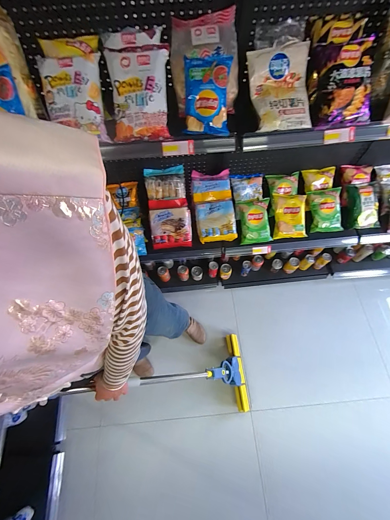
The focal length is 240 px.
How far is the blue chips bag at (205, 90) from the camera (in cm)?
67.1
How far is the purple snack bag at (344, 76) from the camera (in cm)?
68.4
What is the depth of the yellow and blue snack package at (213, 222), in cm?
116.3
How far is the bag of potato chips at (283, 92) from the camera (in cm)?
68.3
